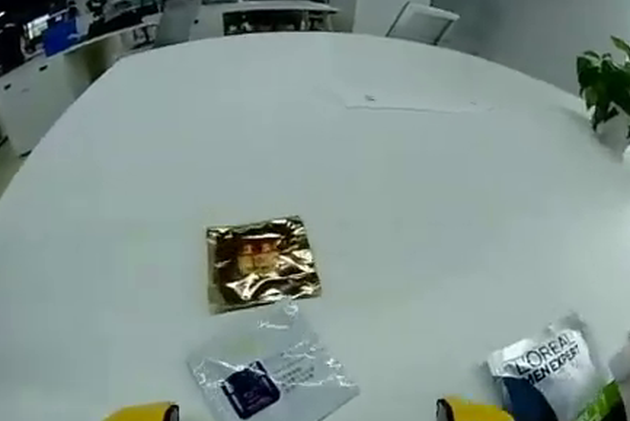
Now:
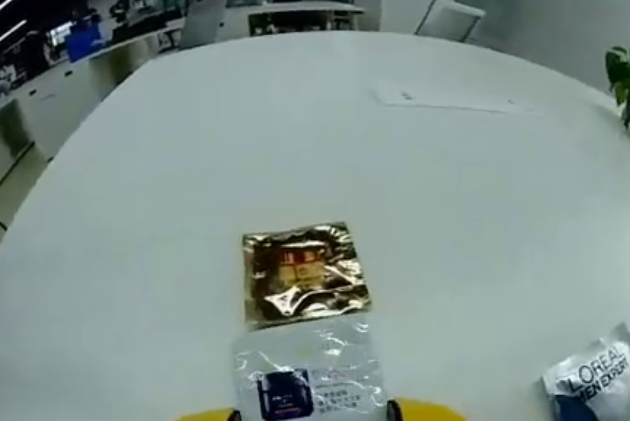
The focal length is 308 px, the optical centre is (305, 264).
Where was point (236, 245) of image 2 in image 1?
[200, 237]
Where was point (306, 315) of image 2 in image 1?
[262, 299]
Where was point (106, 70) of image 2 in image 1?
[82, 65]
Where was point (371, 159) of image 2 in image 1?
[329, 158]
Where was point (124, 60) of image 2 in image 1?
[99, 55]
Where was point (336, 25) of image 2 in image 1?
[311, 24]
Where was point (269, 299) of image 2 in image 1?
[230, 285]
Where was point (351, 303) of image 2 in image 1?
[303, 289]
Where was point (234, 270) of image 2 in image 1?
[199, 260]
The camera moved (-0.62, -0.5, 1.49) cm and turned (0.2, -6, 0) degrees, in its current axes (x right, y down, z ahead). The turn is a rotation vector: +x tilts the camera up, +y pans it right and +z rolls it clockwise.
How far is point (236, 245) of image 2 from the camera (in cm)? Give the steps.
Same point in image 1: (200, 237)
Lens distortion: small
Corrected for the turn = (200, 237) rotated by (-0.2, 6, 0) degrees = (235, 239)
Shift in y = 239 - 245 = -6 px, too small to triangulate
Depth ~ 18.6 cm
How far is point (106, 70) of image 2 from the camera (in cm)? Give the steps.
Same point in image 1: (82, 65)
Lens distortion: too large to triangulate
Depth ~ 164.4 cm
